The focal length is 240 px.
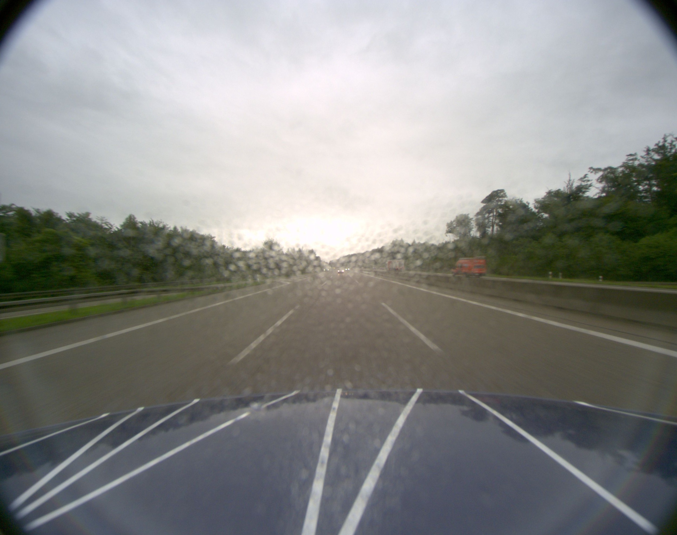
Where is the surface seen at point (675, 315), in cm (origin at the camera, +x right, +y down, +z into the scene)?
(759, 102, 538)

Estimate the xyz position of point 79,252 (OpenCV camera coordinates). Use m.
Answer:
(-23.07, -1.55, 21.01)

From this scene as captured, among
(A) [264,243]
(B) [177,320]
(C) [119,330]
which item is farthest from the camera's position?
(A) [264,243]

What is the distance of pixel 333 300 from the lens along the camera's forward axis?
40.0 ft

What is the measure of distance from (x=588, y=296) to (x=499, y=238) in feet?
257

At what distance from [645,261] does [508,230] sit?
1924 inches

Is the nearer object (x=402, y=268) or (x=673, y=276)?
(x=673, y=276)

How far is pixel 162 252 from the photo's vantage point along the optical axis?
41923 millimetres

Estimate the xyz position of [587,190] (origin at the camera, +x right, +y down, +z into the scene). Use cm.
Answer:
(6792, -2184, 6536)

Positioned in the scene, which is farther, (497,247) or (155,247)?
(497,247)

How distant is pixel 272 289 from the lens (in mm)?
19272

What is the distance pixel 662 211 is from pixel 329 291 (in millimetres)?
66947

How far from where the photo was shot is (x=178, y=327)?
23.4ft

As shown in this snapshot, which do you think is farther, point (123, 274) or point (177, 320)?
point (123, 274)

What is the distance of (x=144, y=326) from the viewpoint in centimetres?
748

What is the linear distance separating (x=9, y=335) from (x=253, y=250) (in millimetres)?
69510

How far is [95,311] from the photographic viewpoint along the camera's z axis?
11.1 meters

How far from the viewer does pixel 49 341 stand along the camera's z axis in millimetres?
6030

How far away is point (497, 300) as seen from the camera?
11038 millimetres

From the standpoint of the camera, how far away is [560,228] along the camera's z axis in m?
56.2

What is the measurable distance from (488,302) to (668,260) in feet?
125

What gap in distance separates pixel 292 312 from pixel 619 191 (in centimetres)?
9303

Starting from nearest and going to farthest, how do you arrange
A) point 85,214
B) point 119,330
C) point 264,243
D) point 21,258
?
point 119,330 → point 21,258 → point 85,214 → point 264,243
